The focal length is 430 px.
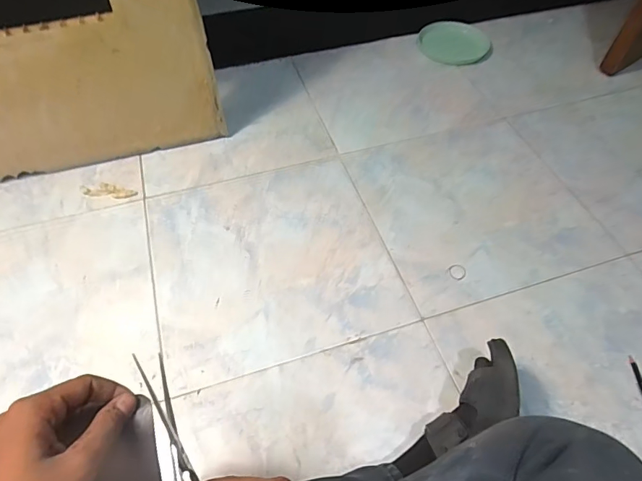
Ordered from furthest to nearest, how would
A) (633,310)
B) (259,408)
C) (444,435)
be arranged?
(633,310) > (259,408) > (444,435)

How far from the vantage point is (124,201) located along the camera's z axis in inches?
31.85

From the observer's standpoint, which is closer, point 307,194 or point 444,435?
point 444,435

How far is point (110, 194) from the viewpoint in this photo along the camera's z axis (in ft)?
2.670

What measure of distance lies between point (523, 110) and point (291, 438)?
83.9 cm

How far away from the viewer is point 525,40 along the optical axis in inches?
43.66

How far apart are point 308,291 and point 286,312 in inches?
1.98

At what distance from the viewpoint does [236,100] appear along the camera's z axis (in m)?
0.980

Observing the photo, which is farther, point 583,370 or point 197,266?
point 197,266

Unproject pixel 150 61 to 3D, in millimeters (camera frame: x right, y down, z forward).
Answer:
(-301, -315, 756)

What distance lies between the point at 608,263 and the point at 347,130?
21.80 inches

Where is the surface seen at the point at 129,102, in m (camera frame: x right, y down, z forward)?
(-0.355, -0.257, 0.798)

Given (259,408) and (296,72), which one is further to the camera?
(296,72)

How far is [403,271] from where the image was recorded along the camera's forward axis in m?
0.727

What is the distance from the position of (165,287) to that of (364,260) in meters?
0.337

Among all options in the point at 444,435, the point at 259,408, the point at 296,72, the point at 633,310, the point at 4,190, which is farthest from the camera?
the point at 296,72

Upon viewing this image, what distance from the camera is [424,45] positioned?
111.1cm

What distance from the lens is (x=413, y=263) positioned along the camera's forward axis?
0.736 m

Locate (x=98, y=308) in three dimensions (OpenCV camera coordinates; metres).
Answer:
(-0.355, 0.109, 0.687)

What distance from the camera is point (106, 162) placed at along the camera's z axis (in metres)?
0.868

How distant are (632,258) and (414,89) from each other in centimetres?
57.2

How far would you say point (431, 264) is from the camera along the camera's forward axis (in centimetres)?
73.4

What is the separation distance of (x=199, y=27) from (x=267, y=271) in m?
0.435
